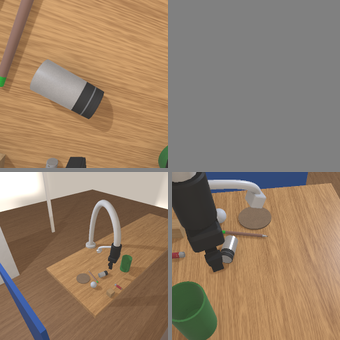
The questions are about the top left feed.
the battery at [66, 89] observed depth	0.142 metres
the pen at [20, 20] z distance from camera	0.156 metres
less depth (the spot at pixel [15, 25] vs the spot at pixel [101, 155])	the spot at pixel [15, 25]
